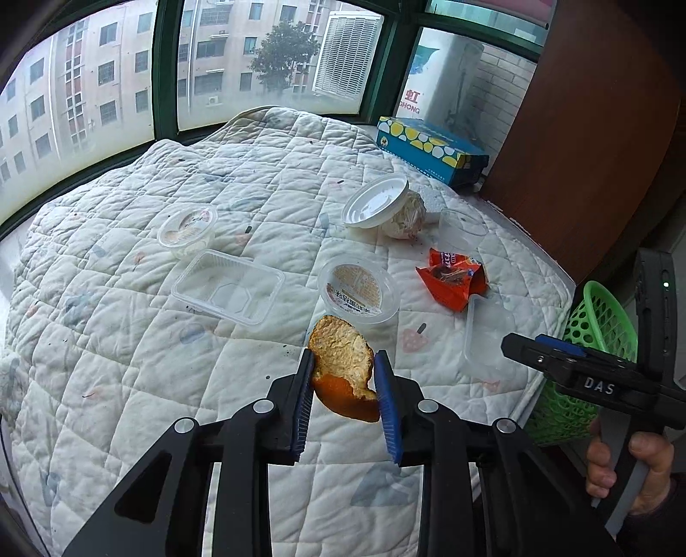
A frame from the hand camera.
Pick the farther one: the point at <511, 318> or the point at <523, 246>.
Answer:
point at <523, 246>
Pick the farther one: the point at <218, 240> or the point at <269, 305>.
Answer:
point at <218, 240>
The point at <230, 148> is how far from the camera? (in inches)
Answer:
16.9
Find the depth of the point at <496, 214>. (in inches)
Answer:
18.7
